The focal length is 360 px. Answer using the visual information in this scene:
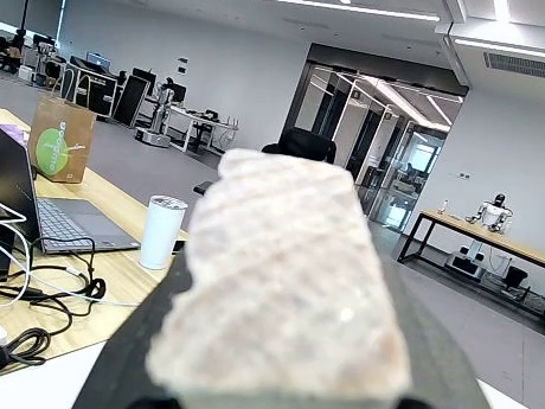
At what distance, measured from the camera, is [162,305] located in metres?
0.067

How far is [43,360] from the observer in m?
0.517

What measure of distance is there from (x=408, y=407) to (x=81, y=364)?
60.5 centimetres

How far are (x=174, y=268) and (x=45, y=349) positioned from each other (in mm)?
611

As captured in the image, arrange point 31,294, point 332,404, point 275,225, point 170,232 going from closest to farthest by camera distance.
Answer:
point 332,404 → point 275,225 → point 31,294 → point 170,232

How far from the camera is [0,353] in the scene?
48.3 centimetres

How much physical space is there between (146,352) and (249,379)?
1.8 centimetres

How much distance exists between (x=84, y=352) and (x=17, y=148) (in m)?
0.431

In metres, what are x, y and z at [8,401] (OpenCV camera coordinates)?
(-0.328, 0.246, 0.441)

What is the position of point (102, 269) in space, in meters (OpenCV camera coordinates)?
(-0.384, 0.149, 0.817)

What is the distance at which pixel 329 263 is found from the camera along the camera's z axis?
0.071 m

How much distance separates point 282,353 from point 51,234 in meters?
0.963

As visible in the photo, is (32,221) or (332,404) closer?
(332,404)

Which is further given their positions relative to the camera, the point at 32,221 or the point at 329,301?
the point at 32,221

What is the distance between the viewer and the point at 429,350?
0.200 feet

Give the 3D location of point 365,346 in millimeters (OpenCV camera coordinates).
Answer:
(16, 24, 59)

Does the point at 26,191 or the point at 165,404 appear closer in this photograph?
the point at 165,404

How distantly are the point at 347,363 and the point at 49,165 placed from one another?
4.708ft

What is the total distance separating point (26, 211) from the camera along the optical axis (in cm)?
77.6

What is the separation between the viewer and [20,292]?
61.0 cm

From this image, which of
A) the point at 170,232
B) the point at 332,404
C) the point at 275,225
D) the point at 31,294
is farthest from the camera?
the point at 170,232

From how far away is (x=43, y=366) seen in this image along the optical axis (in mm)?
506

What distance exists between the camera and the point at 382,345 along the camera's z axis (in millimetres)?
60
